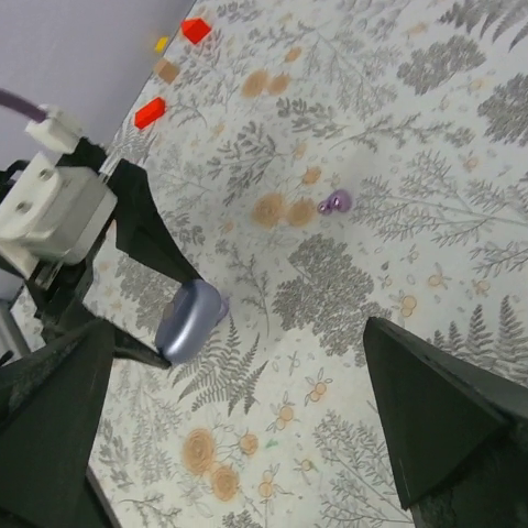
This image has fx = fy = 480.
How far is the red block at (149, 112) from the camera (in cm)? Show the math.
Real size ≈ 5.6 cm
Edge pixels: (134, 123), (165, 102)
Size in pixels = √((165 - 134)² + (123 - 102)²) = 37 px
Distance from the camera = focal length × real size / size in pixels = 480 × 5.6 / 37 = 72.6 cm
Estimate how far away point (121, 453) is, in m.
0.491
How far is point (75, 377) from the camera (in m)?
0.115
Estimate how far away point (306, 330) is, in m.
0.403
